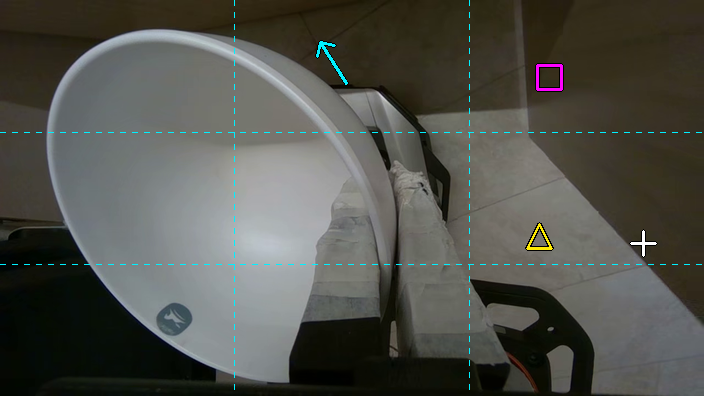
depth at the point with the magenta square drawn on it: 0.659 m.
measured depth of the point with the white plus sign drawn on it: 0.341 m.
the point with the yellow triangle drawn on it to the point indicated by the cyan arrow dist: 0.904 m.
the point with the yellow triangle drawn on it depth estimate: 1.098 m.
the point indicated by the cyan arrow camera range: 1.079 m.
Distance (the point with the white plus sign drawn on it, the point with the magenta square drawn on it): 0.426 m.
